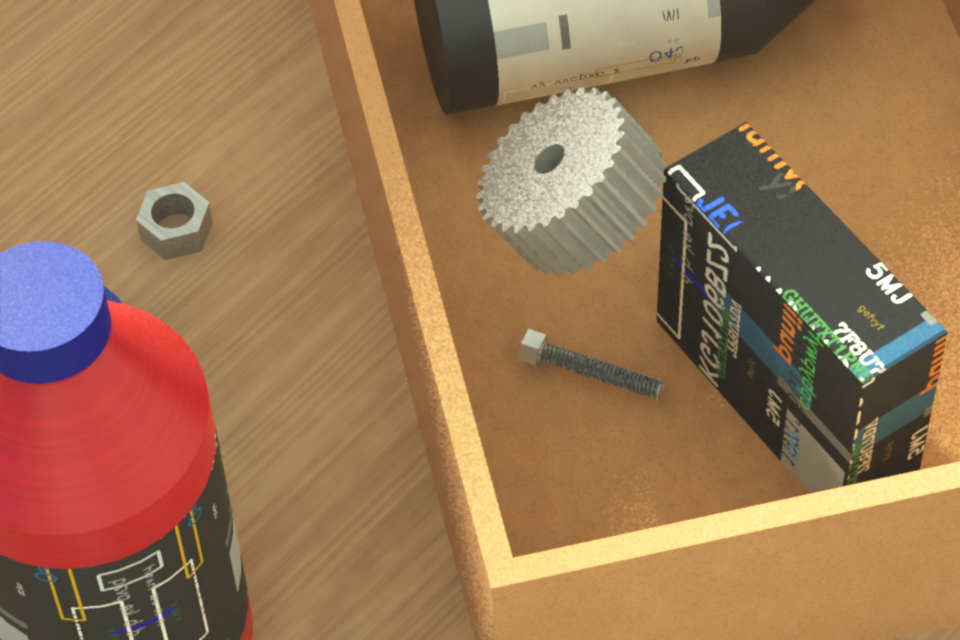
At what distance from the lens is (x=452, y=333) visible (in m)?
0.78

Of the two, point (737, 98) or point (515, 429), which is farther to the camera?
point (737, 98)

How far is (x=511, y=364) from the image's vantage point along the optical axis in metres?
0.78

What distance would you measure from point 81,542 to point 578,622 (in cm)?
12.9

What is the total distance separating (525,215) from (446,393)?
58 mm

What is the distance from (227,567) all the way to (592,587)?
94 mm

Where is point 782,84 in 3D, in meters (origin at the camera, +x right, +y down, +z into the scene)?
(0.093, -0.072, 0.834)

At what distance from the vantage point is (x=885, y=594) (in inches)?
27.75

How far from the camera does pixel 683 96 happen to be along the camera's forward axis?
832 mm

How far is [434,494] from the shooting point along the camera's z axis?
2.484 feet

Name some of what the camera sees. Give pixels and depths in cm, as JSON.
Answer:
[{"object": "box", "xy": [794, 317], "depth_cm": 70.0}, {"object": "nut", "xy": [169, 206], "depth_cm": 81.2}]

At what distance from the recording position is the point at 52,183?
32.41 inches

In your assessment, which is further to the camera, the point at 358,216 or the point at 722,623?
the point at 358,216

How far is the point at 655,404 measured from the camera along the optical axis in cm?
76.9

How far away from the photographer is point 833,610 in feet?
2.31

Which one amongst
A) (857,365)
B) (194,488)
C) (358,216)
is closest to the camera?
(194,488)

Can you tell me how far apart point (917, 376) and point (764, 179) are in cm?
6.7

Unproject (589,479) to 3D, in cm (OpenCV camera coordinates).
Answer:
(3.0, 4.4, 75.5)
